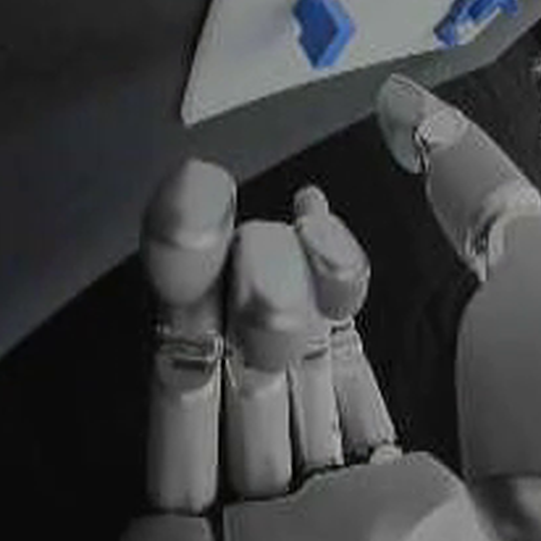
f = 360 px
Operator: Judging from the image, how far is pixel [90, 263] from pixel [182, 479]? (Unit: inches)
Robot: 7.4 in
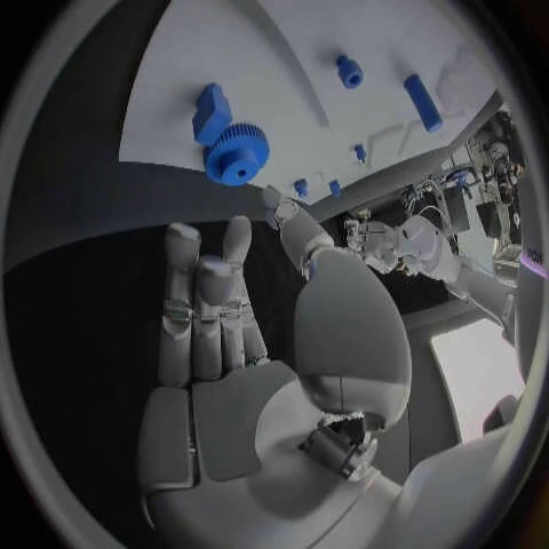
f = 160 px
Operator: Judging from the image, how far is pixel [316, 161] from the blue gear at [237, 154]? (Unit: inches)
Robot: 5.2 in
